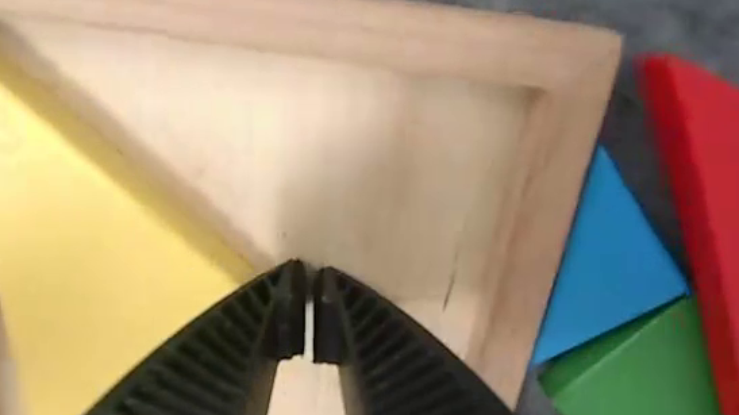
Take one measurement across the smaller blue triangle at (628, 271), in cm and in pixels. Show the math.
Actual size ≈ 2.5 cm
Edge pixels: (565, 252), (688, 290)
Apparent size = sqrt((688 - 565)^2 + (290 - 252)^2) = 129 px
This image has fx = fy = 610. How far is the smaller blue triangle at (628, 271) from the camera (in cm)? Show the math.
Depth = focal length * actual size / apparent size = 610 * 2.5 / 129 = 11.8 cm
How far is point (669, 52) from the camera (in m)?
0.108
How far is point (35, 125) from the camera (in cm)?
11.1
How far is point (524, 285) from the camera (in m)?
0.117
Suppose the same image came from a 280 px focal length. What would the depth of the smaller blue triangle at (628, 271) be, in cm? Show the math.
Depth = focal length * actual size / apparent size = 280 * 2.5 / 129 = 5.4 cm
